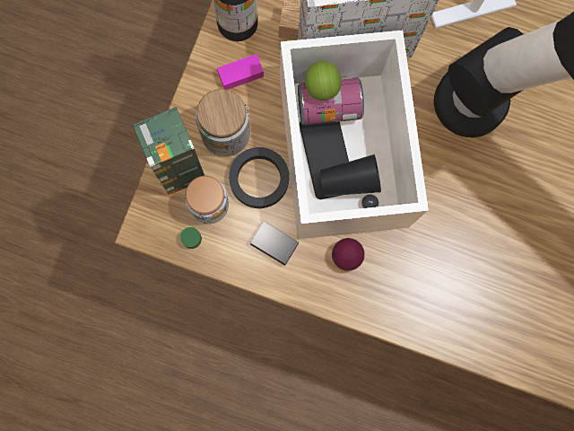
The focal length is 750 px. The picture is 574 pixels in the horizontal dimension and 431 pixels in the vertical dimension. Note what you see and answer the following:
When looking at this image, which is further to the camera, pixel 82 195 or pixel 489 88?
pixel 82 195

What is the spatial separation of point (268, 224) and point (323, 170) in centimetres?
13.5

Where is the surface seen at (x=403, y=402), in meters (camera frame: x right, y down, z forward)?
(0.290, 0.467, 1.886)

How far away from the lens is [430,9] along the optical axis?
1200mm

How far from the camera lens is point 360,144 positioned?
1368 millimetres

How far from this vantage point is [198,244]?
4.343ft

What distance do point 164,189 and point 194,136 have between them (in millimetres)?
109

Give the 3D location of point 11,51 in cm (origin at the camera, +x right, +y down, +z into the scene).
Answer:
(-74.0, -43.9, 202.4)

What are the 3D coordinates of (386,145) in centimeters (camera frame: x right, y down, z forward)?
(18.0, -12.8, 136.9)

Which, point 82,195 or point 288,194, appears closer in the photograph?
point 288,194

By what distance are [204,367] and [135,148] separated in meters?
0.596

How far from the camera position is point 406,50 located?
1364mm

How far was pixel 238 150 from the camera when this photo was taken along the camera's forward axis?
134.0cm

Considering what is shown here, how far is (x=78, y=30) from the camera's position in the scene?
2.038 m

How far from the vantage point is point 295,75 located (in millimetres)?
1345

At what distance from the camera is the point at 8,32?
2033 millimetres

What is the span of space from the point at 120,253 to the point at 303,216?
89.2 cm

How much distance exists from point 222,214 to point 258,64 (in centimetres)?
28.3

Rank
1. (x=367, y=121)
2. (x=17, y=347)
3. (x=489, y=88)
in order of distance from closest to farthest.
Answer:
(x=489, y=88), (x=367, y=121), (x=17, y=347)

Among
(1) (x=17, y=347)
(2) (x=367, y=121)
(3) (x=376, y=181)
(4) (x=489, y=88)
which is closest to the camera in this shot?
(4) (x=489, y=88)

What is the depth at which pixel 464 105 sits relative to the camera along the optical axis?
4.320 ft

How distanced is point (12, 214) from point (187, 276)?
0.483 m
